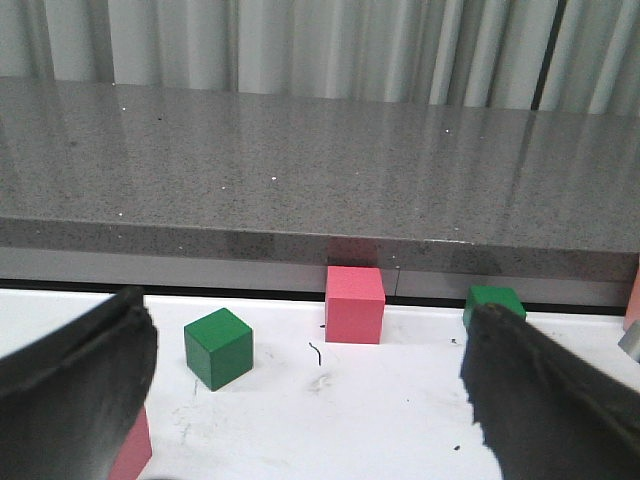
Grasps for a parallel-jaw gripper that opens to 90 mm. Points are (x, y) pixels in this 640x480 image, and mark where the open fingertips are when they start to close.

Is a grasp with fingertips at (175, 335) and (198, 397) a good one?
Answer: No

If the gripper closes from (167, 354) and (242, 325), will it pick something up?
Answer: Yes

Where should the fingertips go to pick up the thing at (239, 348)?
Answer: [[178, 346], [261, 352]]

